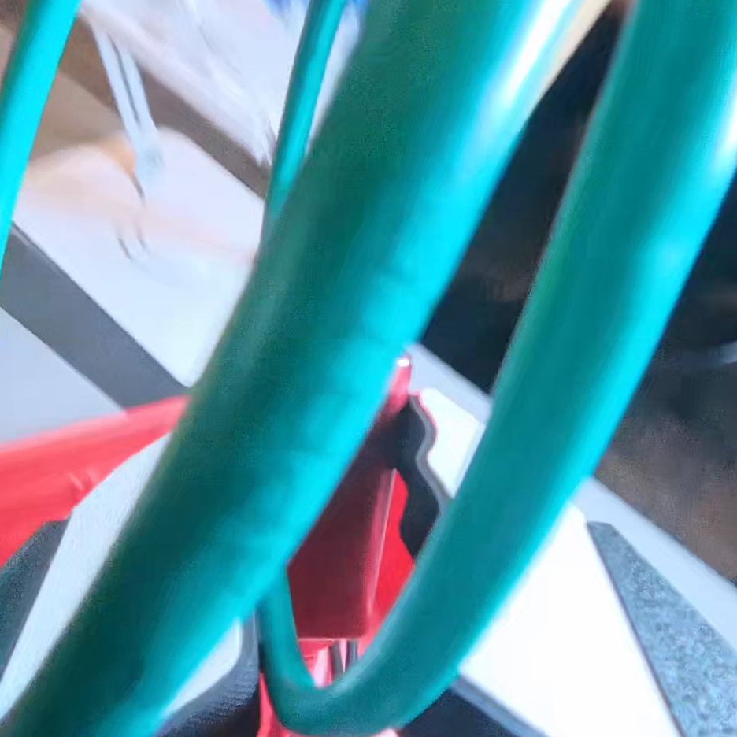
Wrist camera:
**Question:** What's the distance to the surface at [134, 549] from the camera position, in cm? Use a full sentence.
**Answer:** From the lens, the surface at [134, 549] is about 4.1 cm away.

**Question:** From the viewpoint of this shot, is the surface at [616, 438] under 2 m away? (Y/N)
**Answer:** Y

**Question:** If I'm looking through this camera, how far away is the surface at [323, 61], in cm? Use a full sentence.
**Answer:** Looking through the camera, the surface at [323, 61] is about 12.4 cm away.

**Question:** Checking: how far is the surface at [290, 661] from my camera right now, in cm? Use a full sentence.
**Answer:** The distance from the camera to the surface at [290, 661] is 9.1 cm.

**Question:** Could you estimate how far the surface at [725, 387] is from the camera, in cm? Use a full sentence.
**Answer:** Seen from the camera, the surface at [725, 387] lies at a depth of 186.2 cm.

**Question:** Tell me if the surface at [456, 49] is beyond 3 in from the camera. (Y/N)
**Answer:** N

